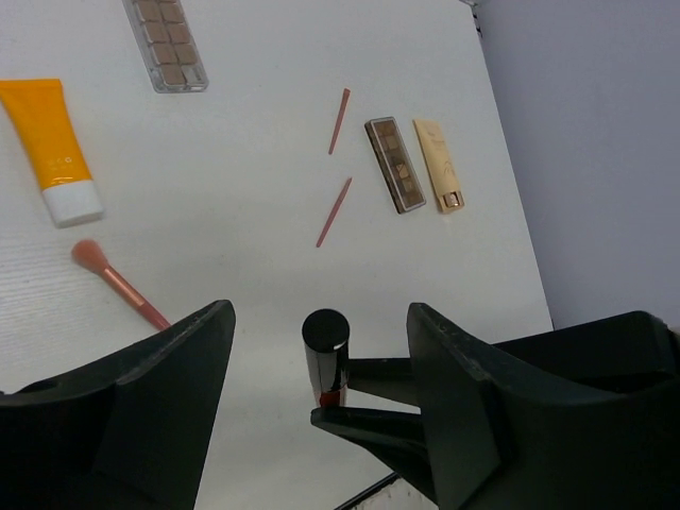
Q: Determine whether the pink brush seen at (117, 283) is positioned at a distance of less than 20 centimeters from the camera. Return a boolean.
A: False
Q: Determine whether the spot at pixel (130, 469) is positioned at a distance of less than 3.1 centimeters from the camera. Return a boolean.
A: False
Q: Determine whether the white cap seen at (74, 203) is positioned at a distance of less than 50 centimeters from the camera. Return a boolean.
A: True
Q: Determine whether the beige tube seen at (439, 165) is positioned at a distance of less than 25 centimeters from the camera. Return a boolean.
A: False
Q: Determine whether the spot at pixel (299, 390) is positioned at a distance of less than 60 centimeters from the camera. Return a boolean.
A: True
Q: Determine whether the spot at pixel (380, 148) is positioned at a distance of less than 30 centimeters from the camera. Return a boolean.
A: False
